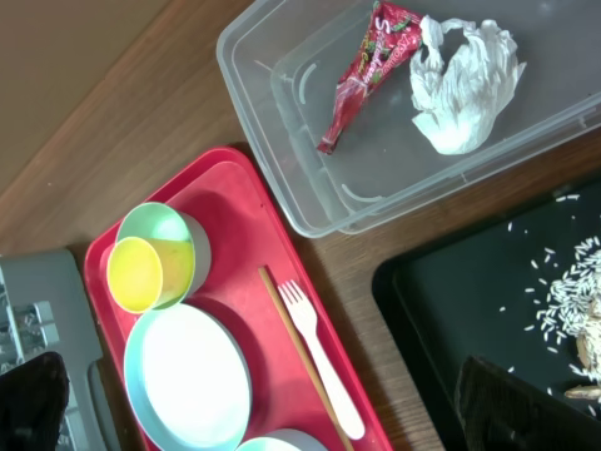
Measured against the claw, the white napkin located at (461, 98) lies right.
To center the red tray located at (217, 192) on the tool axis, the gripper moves 5.2 cm left and 8.5 cm down.
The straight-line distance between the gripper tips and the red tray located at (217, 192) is 37.0 cm.
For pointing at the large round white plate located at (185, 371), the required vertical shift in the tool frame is down.
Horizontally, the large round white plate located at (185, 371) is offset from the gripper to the left.
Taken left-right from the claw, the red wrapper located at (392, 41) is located 10.8 cm right.
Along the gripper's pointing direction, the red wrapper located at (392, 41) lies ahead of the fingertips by 30.4 cm.
